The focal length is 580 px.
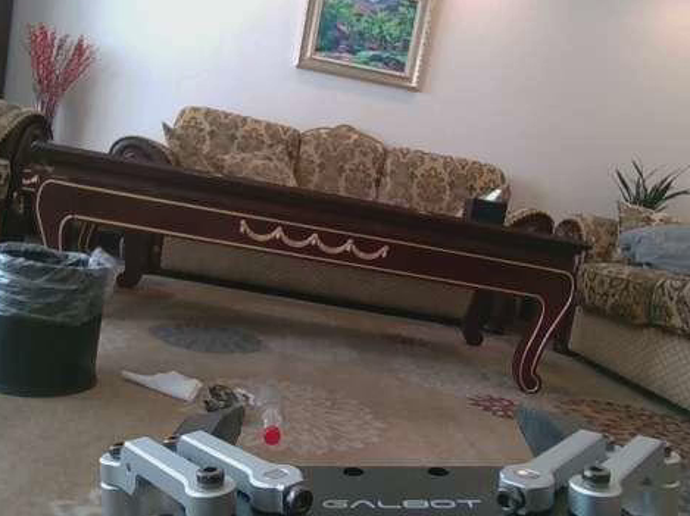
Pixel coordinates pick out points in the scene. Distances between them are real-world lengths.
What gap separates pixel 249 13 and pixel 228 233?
8.111 ft

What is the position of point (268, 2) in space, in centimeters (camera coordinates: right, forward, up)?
(-48.3, 371.5, 161.8)

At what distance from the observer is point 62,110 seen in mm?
3713

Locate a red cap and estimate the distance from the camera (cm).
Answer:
(272,437), 103.3 cm

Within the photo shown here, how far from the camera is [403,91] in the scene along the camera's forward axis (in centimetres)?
378.8

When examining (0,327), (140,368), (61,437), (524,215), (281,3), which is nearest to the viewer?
(61,437)

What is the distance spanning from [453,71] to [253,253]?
75.58 inches

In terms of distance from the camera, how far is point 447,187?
349.4 centimetres

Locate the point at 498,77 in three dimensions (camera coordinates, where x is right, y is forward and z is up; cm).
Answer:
(100.1, 380.1, 118.2)

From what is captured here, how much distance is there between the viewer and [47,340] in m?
1.10

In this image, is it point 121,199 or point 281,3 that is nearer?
point 121,199

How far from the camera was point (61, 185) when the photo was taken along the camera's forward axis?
1713 millimetres

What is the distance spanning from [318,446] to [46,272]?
2.008 ft

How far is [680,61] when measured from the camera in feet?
12.60

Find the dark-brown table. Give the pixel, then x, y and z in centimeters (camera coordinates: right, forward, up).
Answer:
(303, 230), at (-12.4, 175.3, 8.3)

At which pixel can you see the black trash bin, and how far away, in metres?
[38, 319], 1.088 metres

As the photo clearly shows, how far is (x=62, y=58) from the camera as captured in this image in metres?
3.60

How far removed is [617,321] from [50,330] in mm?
2005

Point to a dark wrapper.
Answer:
[224,399]

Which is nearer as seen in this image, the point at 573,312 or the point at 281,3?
the point at 573,312

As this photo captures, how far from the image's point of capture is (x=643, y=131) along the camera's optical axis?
12.651 feet
